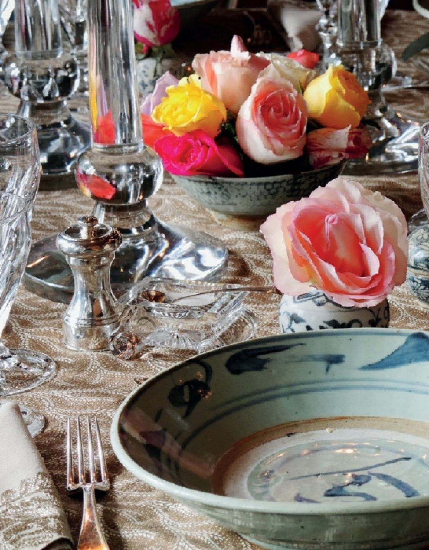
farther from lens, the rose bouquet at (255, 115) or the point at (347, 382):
the rose bouquet at (255, 115)
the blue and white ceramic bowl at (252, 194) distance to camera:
106.7 centimeters
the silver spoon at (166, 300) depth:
93.4 centimeters
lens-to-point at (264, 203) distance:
107.4 centimeters
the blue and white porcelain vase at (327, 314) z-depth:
83.5 centimeters
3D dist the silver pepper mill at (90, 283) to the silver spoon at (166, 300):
5.7 centimeters
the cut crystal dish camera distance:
90.5 centimeters
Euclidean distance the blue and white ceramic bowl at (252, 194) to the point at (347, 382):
33.0 centimeters
